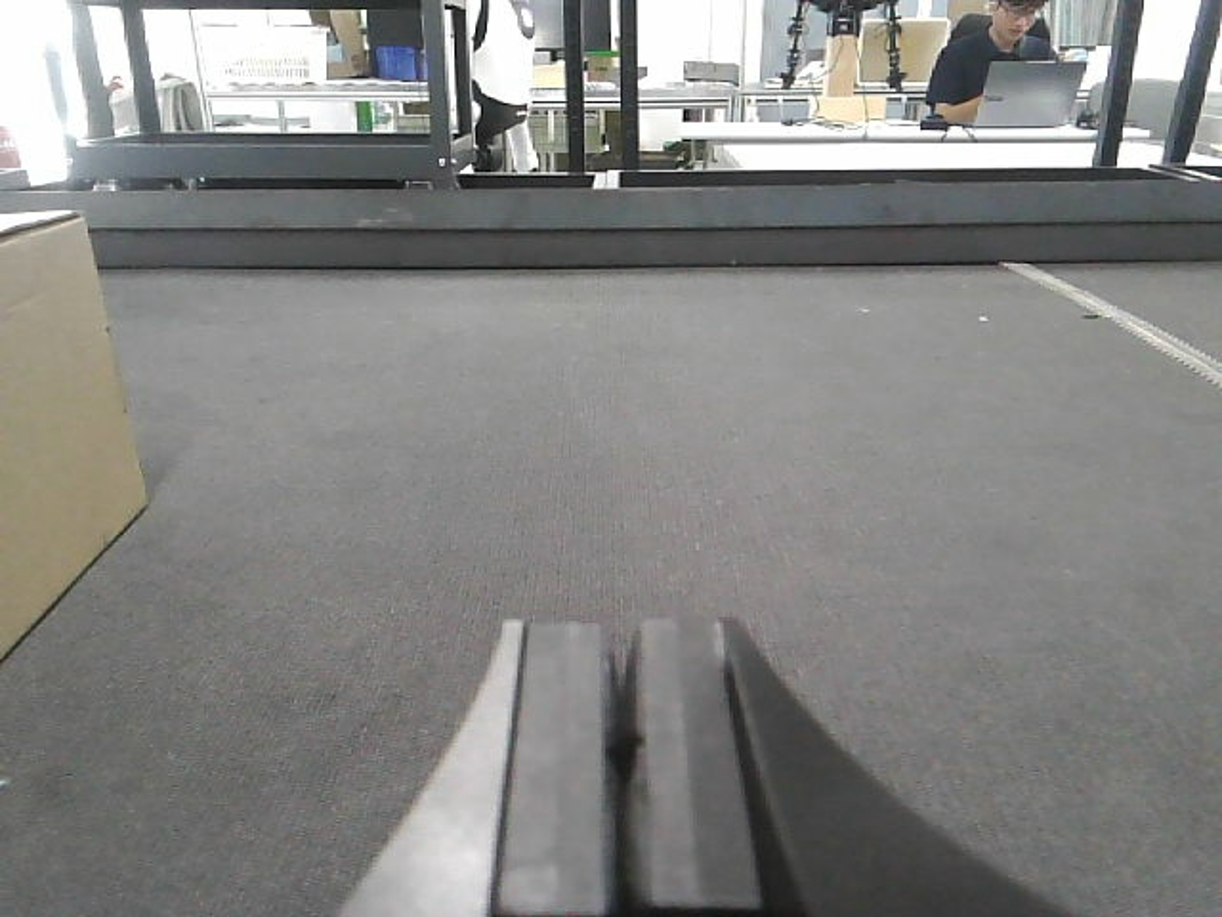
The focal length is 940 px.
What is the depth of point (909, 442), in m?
0.558
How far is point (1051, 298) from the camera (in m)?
0.830
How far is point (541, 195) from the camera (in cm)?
92.9
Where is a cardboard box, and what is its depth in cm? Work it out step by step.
Pixel: (69, 467)
Edges: (73, 214), (73, 581)
Size in the image = 581 - 214 = 367 px
True size: about 16.4 cm
Distance = focal length * true size / size in the image = 940 * 16.4 / 367 = 42.0 cm
